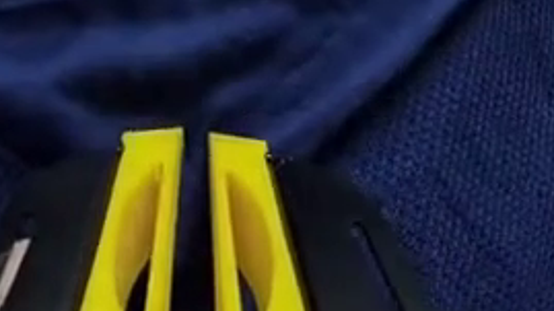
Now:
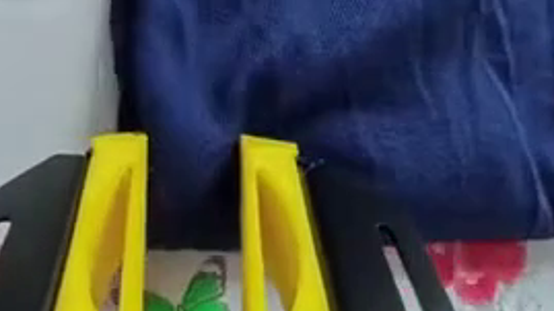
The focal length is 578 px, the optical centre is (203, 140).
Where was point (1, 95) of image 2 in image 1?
out of view
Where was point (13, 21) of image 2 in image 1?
out of view
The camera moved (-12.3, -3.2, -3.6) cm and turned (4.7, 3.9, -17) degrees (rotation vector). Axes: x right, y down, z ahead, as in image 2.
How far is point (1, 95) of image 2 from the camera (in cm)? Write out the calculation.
In image 1: out of view, so can't triangulate
Estimated depth ≈ 18.9 cm
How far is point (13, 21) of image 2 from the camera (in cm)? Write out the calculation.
In image 1: out of view, so can't triangulate
Estimated depth ≈ 19.4 cm
